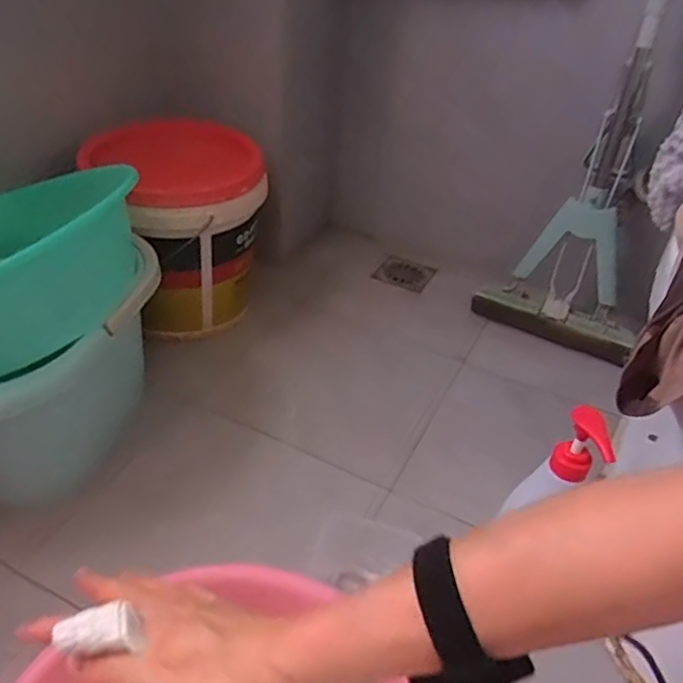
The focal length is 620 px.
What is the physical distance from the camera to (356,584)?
669 millimetres

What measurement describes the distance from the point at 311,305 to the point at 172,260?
26.3 cm

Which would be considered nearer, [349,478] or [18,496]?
[18,496]

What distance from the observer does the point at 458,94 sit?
115.2 centimetres

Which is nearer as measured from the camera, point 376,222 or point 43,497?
point 43,497

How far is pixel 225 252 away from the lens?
3.053 feet

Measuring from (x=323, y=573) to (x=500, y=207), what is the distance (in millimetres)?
883

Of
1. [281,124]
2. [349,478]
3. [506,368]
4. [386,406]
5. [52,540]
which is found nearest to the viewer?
[52,540]

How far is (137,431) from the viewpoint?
81.1 cm

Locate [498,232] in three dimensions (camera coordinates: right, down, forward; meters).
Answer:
(0.332, -0.230, 1.319)

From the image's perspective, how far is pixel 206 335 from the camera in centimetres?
98.0

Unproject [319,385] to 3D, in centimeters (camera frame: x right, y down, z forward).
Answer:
(-3.4, 6.7, 93.5)

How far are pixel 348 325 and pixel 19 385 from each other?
1.835ft

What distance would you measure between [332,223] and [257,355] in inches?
17.56

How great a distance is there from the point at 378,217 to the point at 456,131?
9.17 inches

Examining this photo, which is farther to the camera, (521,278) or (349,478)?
(521,278)

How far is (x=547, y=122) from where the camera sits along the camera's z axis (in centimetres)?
111.7

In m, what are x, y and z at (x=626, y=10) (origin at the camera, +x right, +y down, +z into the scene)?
(0.381, -0.441, 0.832)

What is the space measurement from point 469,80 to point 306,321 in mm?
527

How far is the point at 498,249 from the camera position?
1332 mm

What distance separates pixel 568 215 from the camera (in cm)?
100.2

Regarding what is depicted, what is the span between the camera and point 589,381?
0.994 m

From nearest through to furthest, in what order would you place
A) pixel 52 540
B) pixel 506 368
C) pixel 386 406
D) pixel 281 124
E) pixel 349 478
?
1. pixel 52 540
2. pixel 349 478
3. pixel 386 406
4. pixel 506 368
5. pixel 281 124
